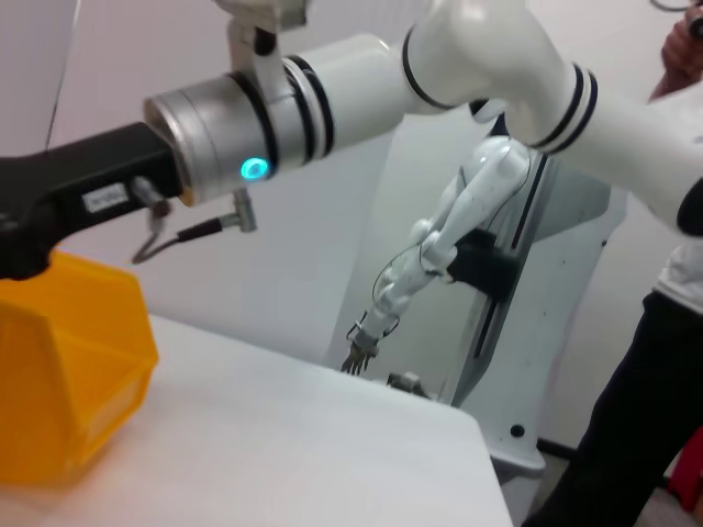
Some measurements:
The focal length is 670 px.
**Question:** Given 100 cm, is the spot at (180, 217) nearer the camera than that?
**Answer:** yes

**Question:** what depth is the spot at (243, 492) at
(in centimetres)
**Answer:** 50.5 cm

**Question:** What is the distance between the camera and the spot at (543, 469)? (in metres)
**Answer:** 2.114 m

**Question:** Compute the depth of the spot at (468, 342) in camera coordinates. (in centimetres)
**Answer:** 214.8 cm

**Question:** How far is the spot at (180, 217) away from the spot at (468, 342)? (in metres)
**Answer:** 1.478 m

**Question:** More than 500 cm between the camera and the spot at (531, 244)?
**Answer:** no

